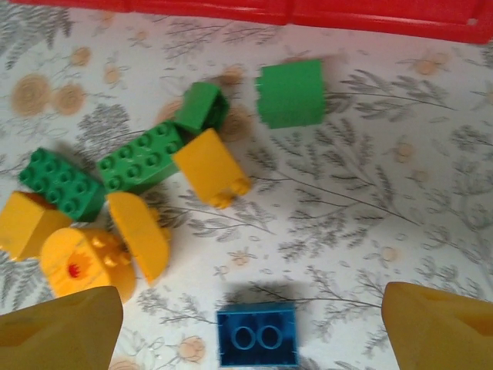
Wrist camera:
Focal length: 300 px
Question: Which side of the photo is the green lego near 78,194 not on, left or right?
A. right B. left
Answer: A. right

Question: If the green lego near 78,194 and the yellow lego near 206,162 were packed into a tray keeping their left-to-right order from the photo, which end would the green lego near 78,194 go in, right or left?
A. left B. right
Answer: A. left

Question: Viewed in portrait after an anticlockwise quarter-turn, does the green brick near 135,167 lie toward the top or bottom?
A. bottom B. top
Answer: A. bottom

